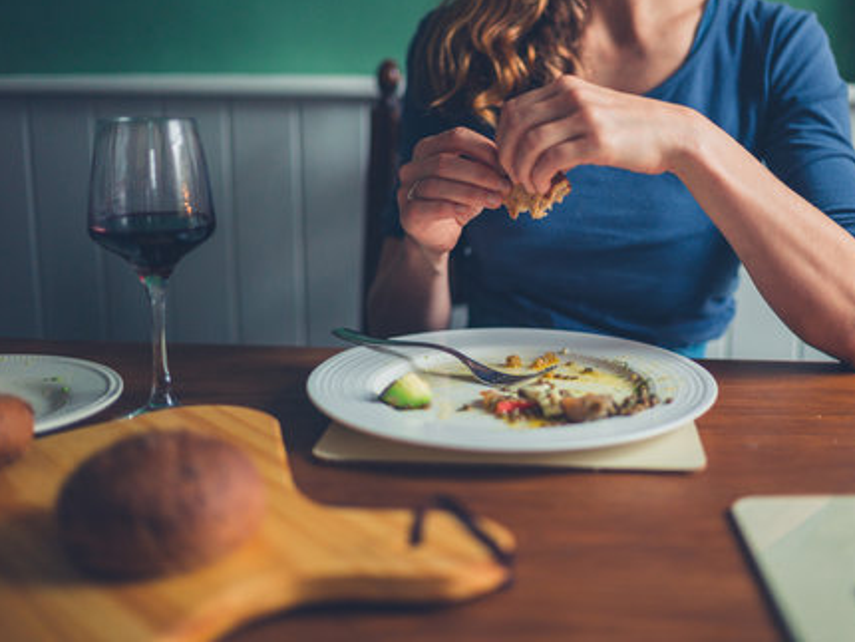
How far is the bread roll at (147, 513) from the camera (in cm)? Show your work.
Edge pixels: (55, 504), (265, 504)
True size ≈ 11.0 cm
Apparent size = 265 - 55 = 210 px
Focal length ≈ 780 px
Distance from the camera = focal length × true size / apparent size = 780 × 11.0 / 210 = 40.9 cm
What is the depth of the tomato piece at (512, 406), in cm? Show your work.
Edge pixels: (495, 405), (532, 405)
True size ≈ 3.3 cm
Apparent size = 532 - 495 = 37 px
Distance from the camera = focal length × true size / apparent size = 780 × 3.3 / 37 = 69.6 cm
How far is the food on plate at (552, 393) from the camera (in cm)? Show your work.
Edge pixels: (465, 408), (657, 395)
True size ≈ 18.1 cm
Apparent size = √((657 - 465)² + (408 - 395)²) = 192 px
Distance from the camera = focal length × true size / apparent size = 780 × 18.1 / 192 = 73.5 cm
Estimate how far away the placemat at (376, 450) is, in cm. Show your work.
Edge pixels: (313, 446), (705, 448)
True size ≈ 30.6 cm
Apparent size = √((705 - 313)² + (448 - 446)²) = 392 px
Distance from the camera = focal length × true size / apparent size = 780 × 30.6 / 392 = 60.9 cm
